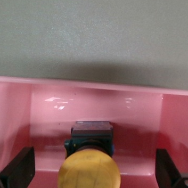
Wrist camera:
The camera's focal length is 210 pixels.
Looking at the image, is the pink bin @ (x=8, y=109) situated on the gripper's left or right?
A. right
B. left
B
